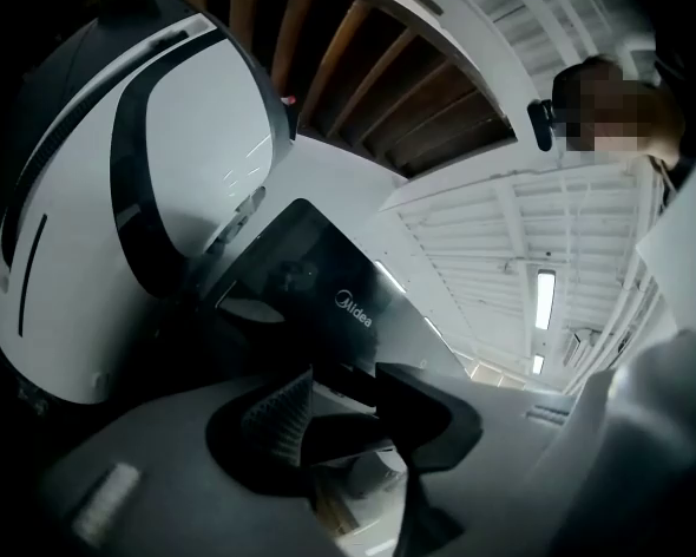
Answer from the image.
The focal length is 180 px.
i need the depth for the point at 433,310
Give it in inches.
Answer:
Roughly 212.1 in
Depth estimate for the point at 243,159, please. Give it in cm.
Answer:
Roughly 28.6 cm
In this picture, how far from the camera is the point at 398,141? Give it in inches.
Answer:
Roughly 56.6 in
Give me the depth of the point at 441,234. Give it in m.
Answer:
Roughly 2.731 m
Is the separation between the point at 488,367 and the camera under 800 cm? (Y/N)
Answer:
Y
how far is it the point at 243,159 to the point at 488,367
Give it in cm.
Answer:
Roughly 751.4 cm
